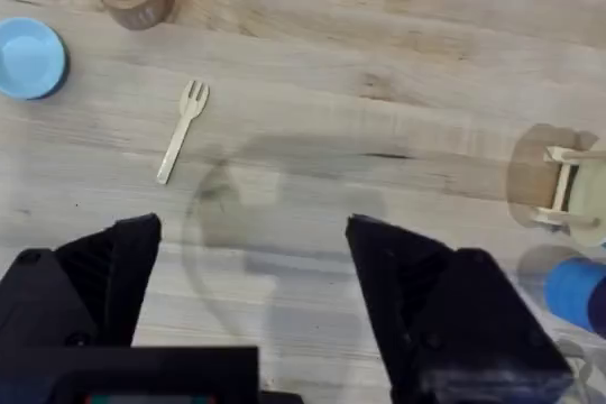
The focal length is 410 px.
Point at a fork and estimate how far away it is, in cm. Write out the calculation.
Position in the image: (181, 138)
Opposite edges: (160, 182), (201, 81)
Size in the image = √((201 − 160)² + (182 − 81)²) = 109 px
Physical size ≈ 11.3 cm
Depth = focal length × physical size / size in the image = 410 × 11.3 / 109 = 42.5 cm
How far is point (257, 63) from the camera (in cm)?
42.9
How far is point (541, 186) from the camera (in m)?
0.459
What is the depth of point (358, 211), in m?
0.449
